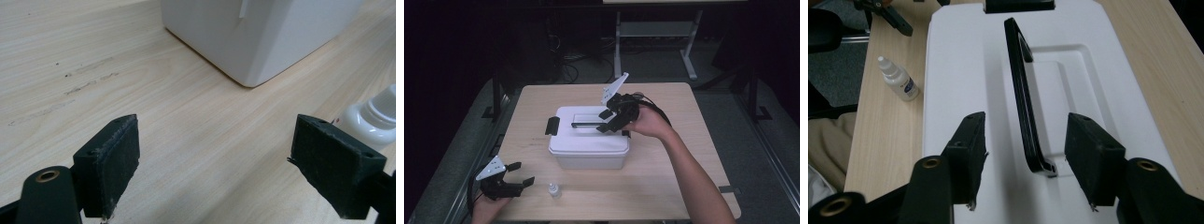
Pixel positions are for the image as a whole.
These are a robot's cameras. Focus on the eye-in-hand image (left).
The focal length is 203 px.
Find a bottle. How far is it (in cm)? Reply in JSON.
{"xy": [374, 116], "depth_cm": 11.4}
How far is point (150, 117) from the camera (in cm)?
17.5
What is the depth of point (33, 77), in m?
0.193
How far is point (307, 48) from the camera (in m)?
0.221
